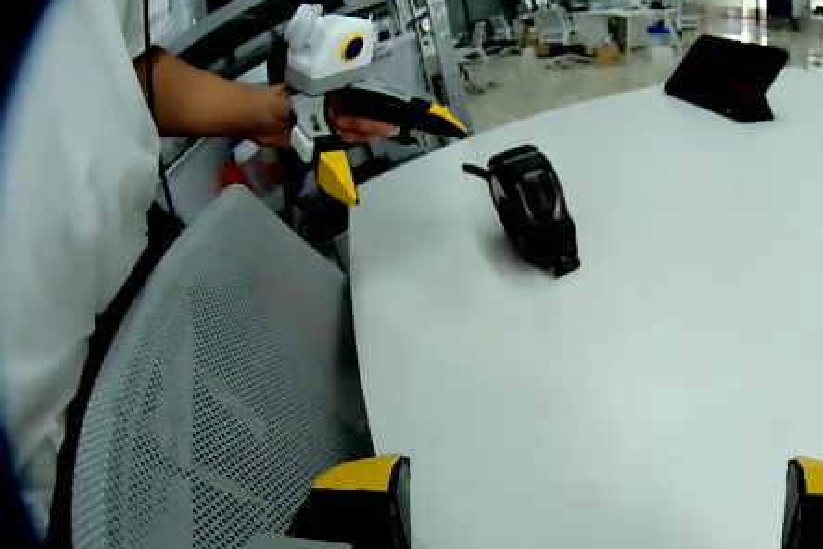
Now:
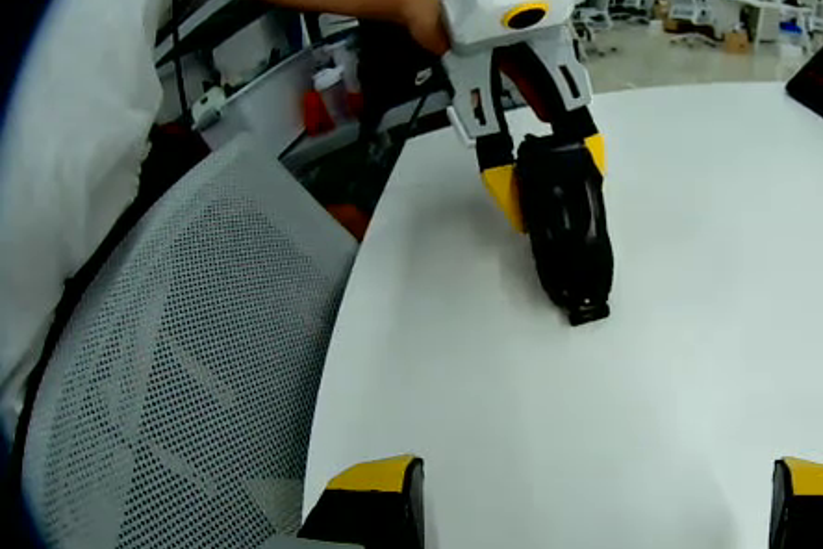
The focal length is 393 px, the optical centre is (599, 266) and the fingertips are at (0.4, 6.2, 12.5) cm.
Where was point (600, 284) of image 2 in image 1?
[570, 245]
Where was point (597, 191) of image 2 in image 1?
[556, 180]
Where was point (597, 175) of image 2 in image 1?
[551, 168]
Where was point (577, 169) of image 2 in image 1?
[535, 167]
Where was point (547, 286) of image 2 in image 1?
[530, 258]
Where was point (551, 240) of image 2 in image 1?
[532, 219]
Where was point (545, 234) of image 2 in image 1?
[527, 216]
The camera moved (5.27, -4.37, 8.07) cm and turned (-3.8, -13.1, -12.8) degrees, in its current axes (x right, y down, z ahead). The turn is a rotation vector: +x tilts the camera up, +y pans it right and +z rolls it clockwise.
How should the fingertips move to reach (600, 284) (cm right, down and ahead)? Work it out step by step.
In image 1: (570, 245)
Lens distortion: small
Without the rotation = (570, 245) rotated by (3.8, 13.1, 12.8) degrees = (668, 223)
Parallax in x = 668 − 600 = 68 px
Pixels from centre = 668 − 599 = 69 px
Depth = (focal length × move right − pixels from centre × move ahead) / parallax = (393 × 5.27 − 69 × 8.07) / 68 = (2071.11 − 556.83) / 68 = 1514.28 / 68 = 22.3 cm
Right of the camera = (x − centre x) × depth / focal length = (600 − 599) × 22.3 / 393 = 0.1 cm
Down from the camera = (y − centre y) × depth / focal length = (284 − 266) × 22.3 / 393 = 1.0 cm
From the fingertips = (right, down, depth) − fingertips = (0.1, 1.0, 22.3) − (0.4, 6.2, 12.5) = (-0.3, -5.2, 9.8) cm
Would closing now pinch that exact spot? no
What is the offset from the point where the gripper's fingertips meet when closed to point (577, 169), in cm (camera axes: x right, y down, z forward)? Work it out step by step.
In image 1: (535, 167)
Lens distortion: small
Without the rotation = (535, 167) rotated by (3.8, 13.1, 12.8) degrees = (651, 137)
Parallax in x = 651 − 577 = 74 px
Pixels from centre = 651 − 599 = 52 px
Depth = (focal length × move right − pixels from centre × move ahead) / parallax = (393 × 5.27 − 52 × 8.07) / 74 = (2071.11 − 419.64) / 74 = 1651.47 / 74 = 22.3 cm
Right of the camera = (x − centre x) × depth / focal length = (577 − 599) × 22.3 / 393 = -1.2 cm
Down from the camera = (y − centre y) × depth / focal length = (169 − 266) × 22.3 / 393 = -5.5 cm
From the fingertips = (right, down, depth) − fingertips = (-1.2, -5.5, 22.3) − (0.4, 6.2, 12.5) = (-1.6, -11.7, 9.8) cm
Would closing now pinch that exact spot? no
